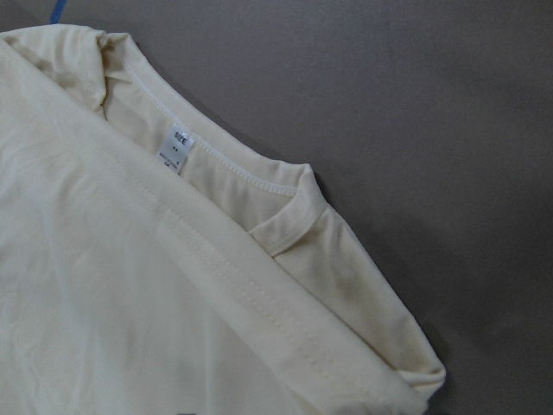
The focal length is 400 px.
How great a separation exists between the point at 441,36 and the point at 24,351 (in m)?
0.340

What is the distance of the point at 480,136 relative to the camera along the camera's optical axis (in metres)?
0.162

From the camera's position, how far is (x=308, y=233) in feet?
0.627

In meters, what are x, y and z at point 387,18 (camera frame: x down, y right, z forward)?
(-0.084, 0.049, 0.179)

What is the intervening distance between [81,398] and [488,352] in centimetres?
24.7

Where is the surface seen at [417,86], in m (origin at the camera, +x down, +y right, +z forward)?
(-0.052, 0.061, 0.173)

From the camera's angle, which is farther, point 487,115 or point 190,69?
point 190,69

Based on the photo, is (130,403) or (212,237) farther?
(130,403)

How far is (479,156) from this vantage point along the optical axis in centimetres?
16.2

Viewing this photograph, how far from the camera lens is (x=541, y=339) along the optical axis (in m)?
0.151

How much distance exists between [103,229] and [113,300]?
0.148 feet

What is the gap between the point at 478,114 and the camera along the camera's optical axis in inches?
6.37

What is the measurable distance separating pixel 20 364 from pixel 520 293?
334mm

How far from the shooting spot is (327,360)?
0.174 m

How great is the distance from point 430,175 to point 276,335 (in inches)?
3.89

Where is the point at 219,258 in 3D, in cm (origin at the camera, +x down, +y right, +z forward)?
(2.6, -2.9, 20.2)

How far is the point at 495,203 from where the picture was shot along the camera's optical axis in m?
0.159

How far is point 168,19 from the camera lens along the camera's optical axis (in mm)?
239

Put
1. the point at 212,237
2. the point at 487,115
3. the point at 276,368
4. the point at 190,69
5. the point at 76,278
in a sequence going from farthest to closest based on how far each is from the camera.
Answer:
the point at 76,278, the point at 190,69, the point at 212,237, the point at 276,368, the point at 487,115

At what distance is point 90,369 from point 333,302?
17.1 centimetres

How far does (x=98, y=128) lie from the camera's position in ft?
0.816

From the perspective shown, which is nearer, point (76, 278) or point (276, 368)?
point (276, 368)

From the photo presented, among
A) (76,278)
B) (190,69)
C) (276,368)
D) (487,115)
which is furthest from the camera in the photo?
(76,278)
